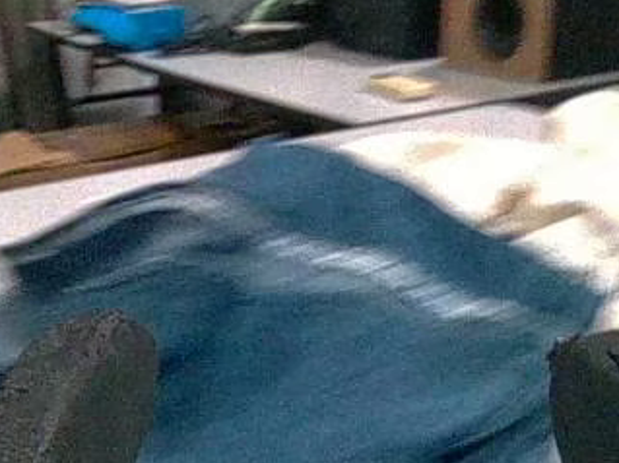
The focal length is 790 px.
- Does pixel (532, 345) sit beyond the 20 cm mark from the camera?
- yes
- Nearer to camera: pixel (561, 283), or pixel (555, 35)?
- pixel (561, 283)
- Where along the depth axis is pixel (204, 268), counting from the camera (centimeters)?
- 35.5 cm
- Between pixel (555, 35) and pixel (204, 268), what's the distance (centimeters)?
- 84.4 cm
